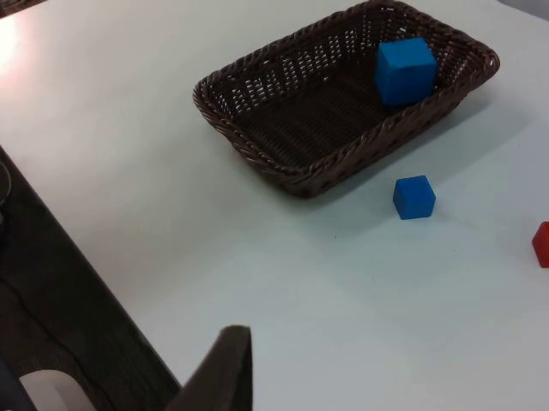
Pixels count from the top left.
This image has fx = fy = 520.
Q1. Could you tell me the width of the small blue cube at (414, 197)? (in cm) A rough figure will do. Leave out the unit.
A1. 4

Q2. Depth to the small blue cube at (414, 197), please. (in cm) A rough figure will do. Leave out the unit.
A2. 49

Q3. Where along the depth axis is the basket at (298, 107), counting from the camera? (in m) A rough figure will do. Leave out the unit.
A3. 0.62

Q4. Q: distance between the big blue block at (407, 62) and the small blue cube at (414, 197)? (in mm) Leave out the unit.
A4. 165

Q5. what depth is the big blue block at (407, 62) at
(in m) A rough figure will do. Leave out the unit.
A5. 0.57

